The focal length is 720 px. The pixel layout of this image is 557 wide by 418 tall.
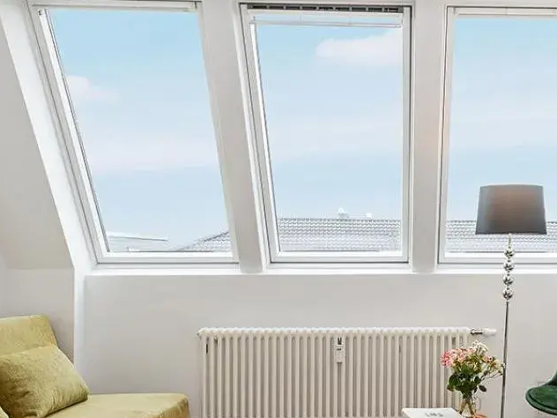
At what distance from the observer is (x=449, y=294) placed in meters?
4.31

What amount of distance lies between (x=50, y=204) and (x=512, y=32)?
277 centimetres

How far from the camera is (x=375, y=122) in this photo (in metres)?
4.29

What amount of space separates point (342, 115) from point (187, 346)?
168 centimetres

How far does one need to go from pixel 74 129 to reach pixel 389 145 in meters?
1.84

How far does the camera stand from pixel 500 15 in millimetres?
3871

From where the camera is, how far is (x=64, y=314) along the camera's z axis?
14.6 ft

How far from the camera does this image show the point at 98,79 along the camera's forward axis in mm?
4372

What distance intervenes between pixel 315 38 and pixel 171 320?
6.15ft

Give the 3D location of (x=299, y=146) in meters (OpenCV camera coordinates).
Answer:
(0.14, -0.37, 4.41)

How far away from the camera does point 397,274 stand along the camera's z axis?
172 inches

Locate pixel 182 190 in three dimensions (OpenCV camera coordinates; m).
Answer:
(-0.57, -0.10, 4.59)

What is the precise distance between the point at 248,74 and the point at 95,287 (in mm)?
1612

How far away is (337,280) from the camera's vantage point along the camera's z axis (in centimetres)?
441

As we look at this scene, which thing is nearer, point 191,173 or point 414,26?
point 414,26

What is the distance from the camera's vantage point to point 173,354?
176 inches

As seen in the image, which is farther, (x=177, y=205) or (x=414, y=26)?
(x=177, y=205)

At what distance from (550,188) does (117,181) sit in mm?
2670

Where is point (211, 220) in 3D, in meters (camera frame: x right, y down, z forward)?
(-0.40, 0.08, 4.62)

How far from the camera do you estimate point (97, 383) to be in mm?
4535
